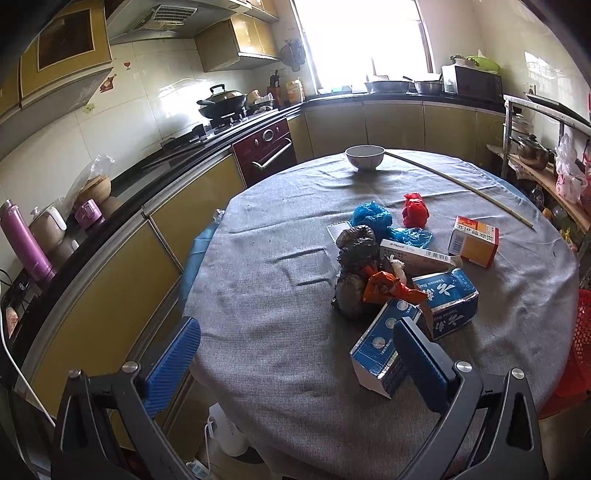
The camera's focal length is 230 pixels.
distance camera the orange wrapper near [388, 288]
Use a full sentence.
The orange wrapper near [388, 288] sits 228 mm from the camera.
Need depth of the surface at [214, 286] from the camera. Use a full sentence.
The z-distance from the camera to the surface at [214, 286] is 380 mm.
how far is it the orange wrapper near [388, 288] to the surface at [214, 286]
Use a full sentence.
As the crow flies, the orange wrapper near [388, 288] to the surface at [214, 286] is 288 mm.
Let me know the depth of the surface at [378, 100]. Use a full sentence.
As far as I can tell, the surface at [378, 100] is 1215 mm from the camera.
Relative to the surface at [250, 292], how far back does the surface at [252, 229] sit? Use a full sentence.
The distance from the camera to the surface at [252, 229] minus the distance to the surface at [250, 292] comes out to 145 mm.
distance the surface at [405, 427] and the surface at [243, 307]
Use a full sentence.
The vector from the surface at [405, 427] to the surface at [243, 307] has a length of 275 mm.
